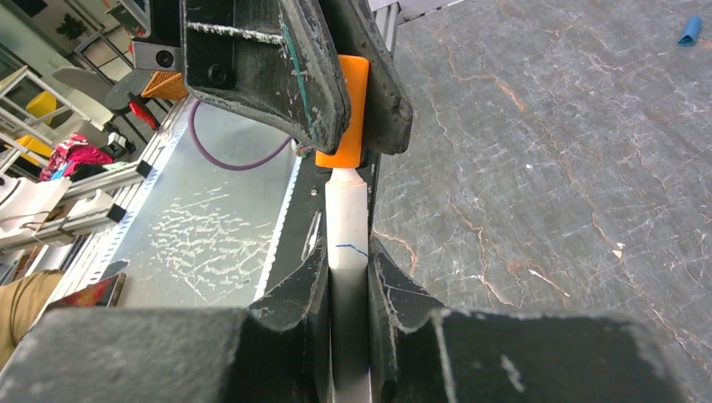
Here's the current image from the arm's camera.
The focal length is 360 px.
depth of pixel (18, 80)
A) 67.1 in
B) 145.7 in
B
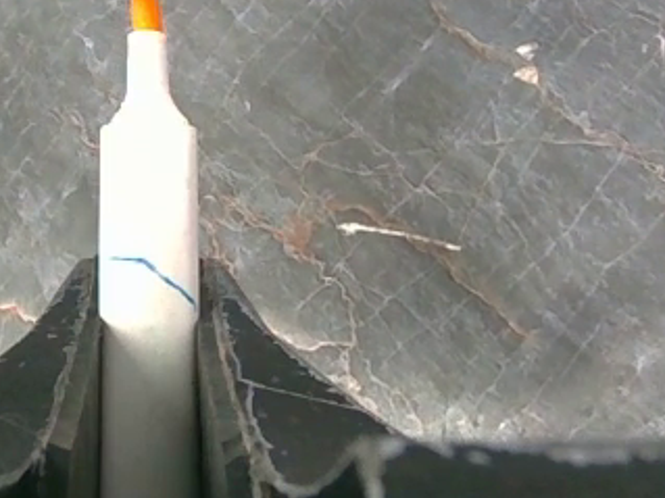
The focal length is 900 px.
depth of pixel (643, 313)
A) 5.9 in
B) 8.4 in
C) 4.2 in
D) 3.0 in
B
